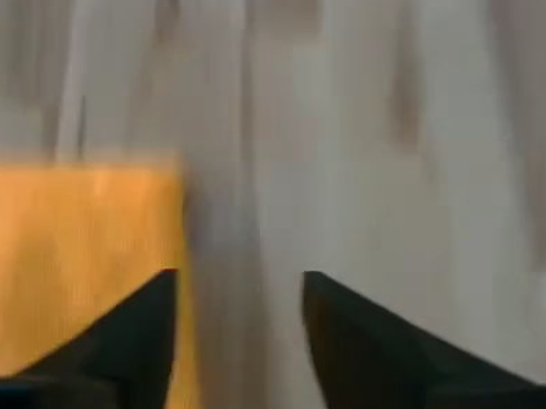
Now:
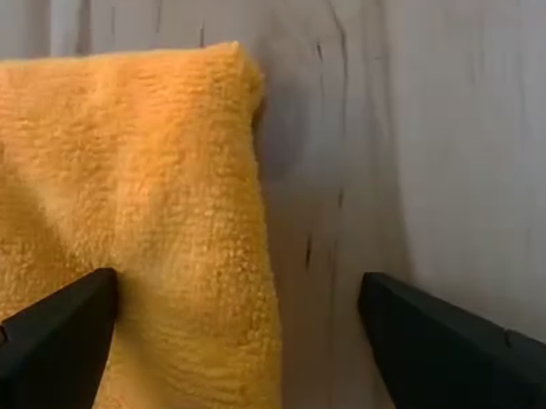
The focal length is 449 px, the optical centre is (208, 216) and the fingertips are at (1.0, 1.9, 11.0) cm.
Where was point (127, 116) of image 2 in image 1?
[114, 206]
